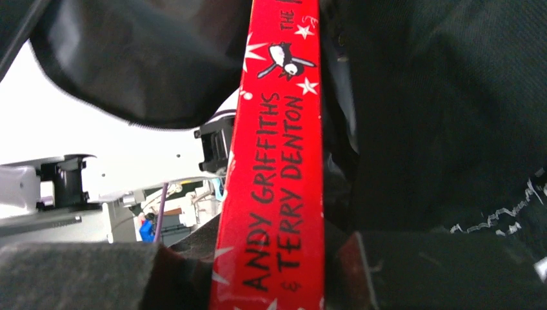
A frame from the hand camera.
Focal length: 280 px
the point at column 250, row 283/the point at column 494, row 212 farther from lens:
point at column 494, row 212
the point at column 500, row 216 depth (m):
0.17
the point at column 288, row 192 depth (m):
0.08
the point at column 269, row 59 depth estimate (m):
0.11
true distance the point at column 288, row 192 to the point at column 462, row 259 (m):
0.05
